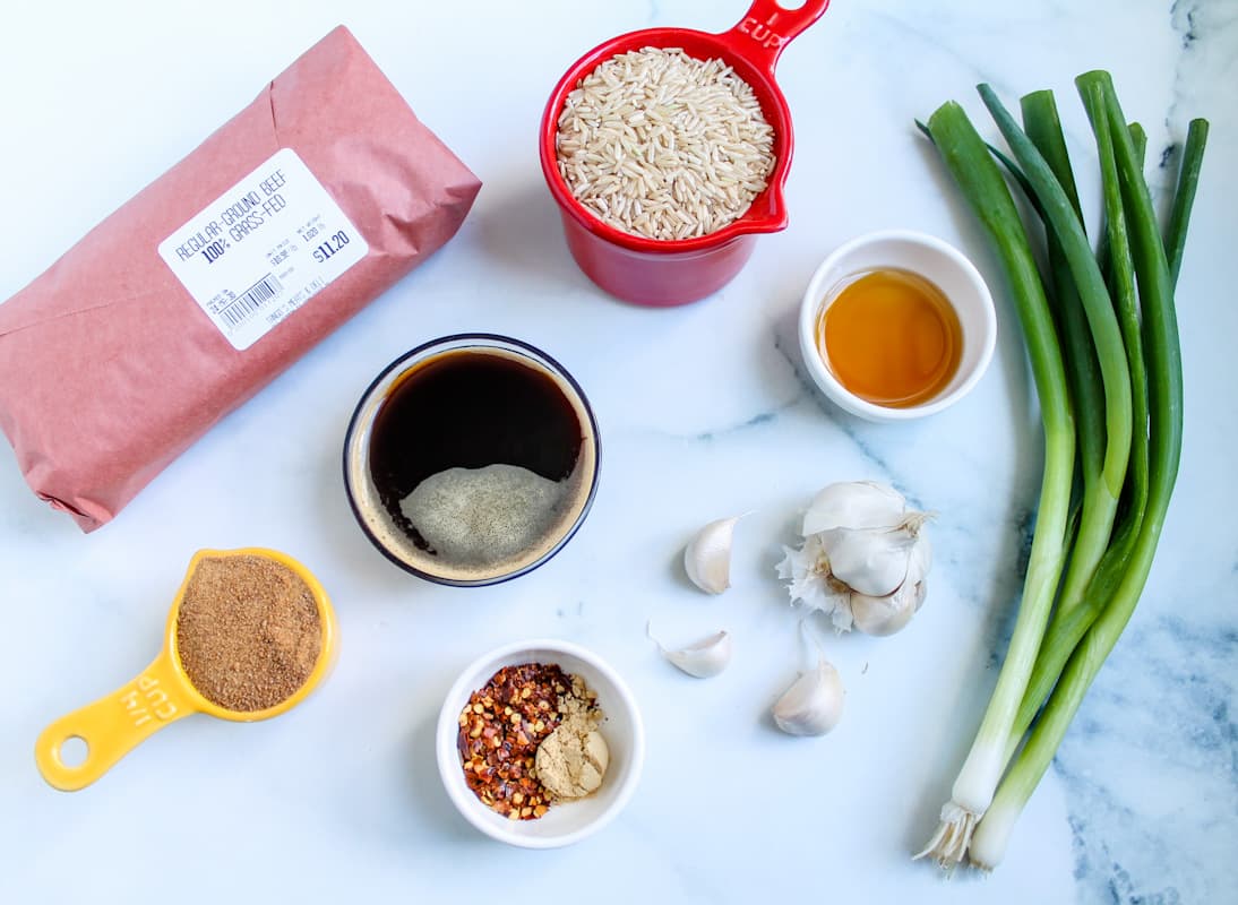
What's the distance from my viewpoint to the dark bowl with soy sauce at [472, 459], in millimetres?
About 600 millimetres from the camera.
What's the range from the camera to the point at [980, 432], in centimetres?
Maybe 62.6 centimetres.
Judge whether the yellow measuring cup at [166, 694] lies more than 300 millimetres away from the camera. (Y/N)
Y
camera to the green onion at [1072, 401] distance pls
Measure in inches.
It's about 24.3 inches away.
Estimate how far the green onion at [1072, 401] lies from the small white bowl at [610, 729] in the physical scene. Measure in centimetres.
They're about 21.8 centimetres apart.
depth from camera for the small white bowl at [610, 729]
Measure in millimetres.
Maybe 598 millimetres.
